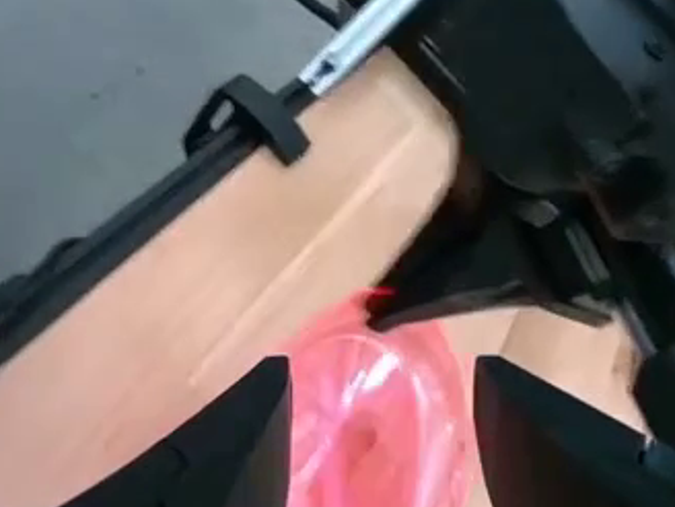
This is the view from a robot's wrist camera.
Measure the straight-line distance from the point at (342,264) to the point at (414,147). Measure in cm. About 13.3 cm, straight-line.
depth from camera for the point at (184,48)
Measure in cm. About 148.2 cm from the camera.
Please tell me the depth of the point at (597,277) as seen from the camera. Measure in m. It's 0.187 m away.
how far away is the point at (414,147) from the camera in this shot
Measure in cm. I'd estimate 47.9 cm.
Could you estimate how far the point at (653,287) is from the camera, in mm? That's 178 mm.
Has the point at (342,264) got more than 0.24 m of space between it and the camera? yes
